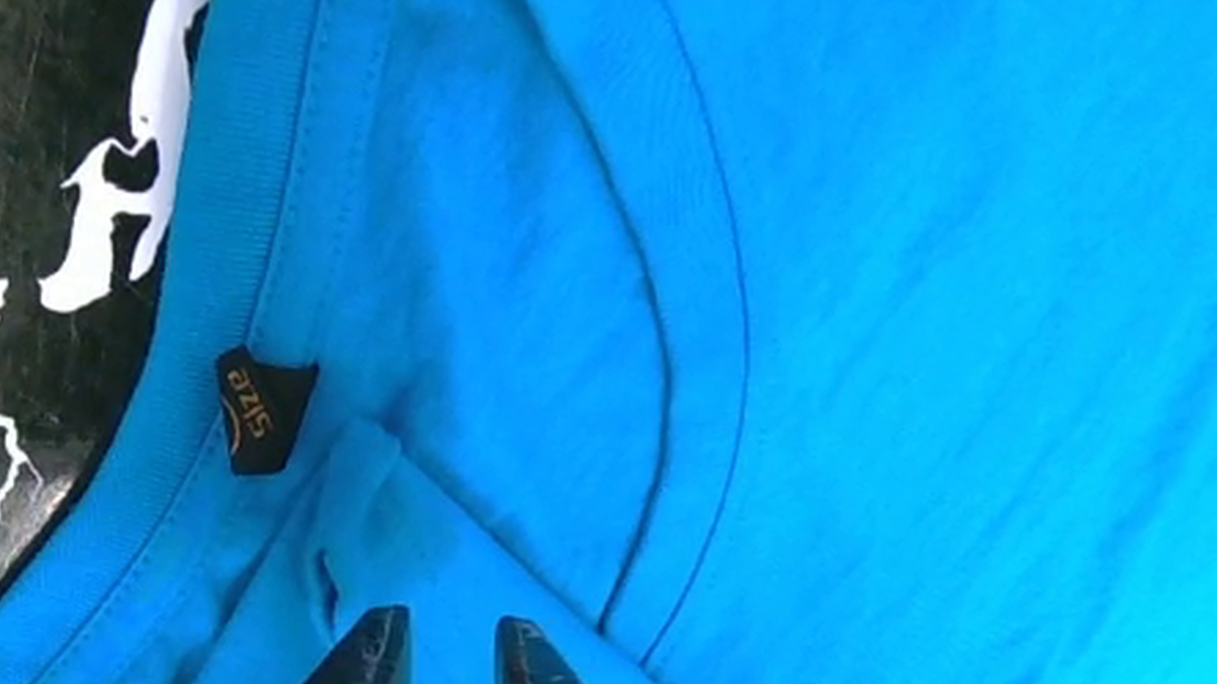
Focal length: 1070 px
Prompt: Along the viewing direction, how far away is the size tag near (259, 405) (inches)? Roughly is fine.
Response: 6 inches

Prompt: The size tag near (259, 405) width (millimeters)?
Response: 12 millimeters

